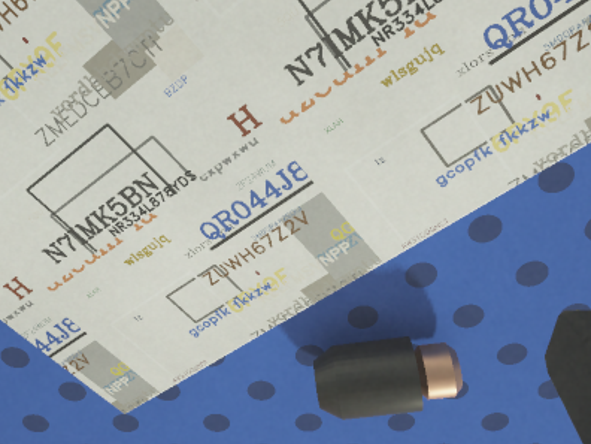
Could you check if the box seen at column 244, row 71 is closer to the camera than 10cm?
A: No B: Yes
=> A
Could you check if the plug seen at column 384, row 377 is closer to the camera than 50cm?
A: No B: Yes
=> B
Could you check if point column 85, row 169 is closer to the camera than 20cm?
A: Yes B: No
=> A
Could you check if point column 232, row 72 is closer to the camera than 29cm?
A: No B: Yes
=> B
